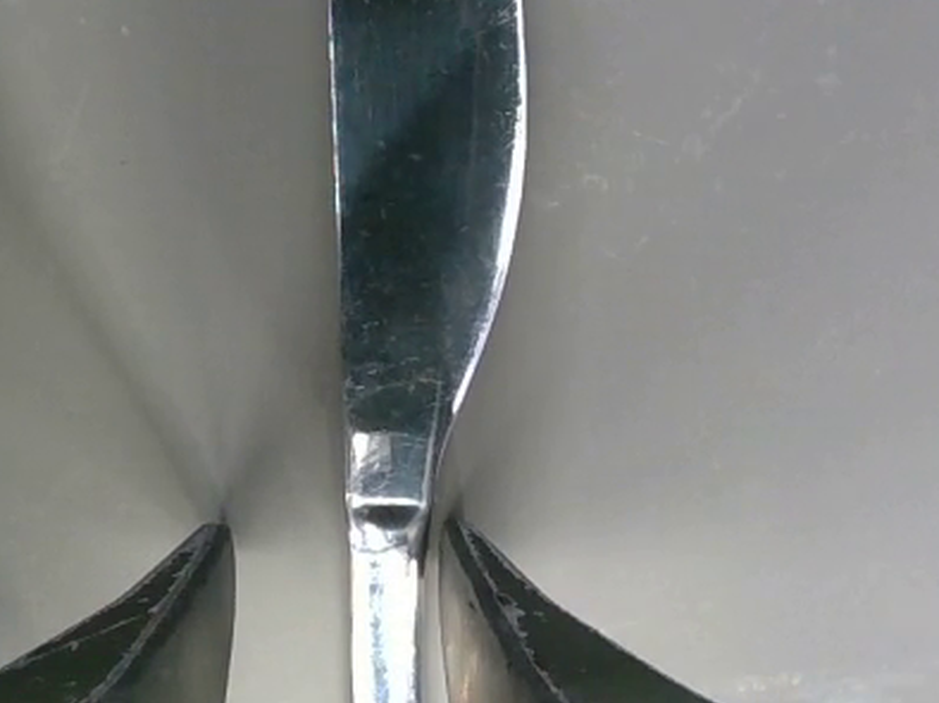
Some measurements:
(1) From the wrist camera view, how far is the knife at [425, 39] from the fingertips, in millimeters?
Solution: 78 millimeters
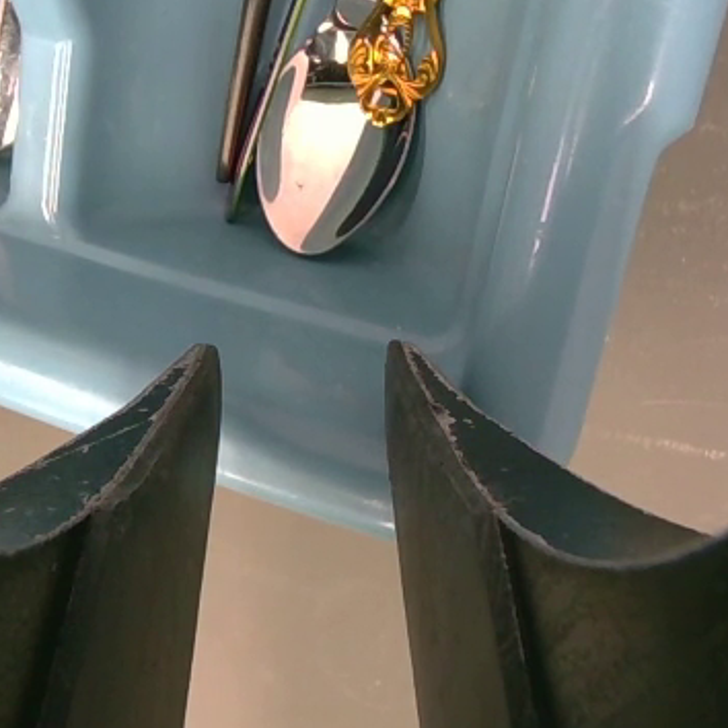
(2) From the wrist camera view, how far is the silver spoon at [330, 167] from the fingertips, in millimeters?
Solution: 75 millimeters
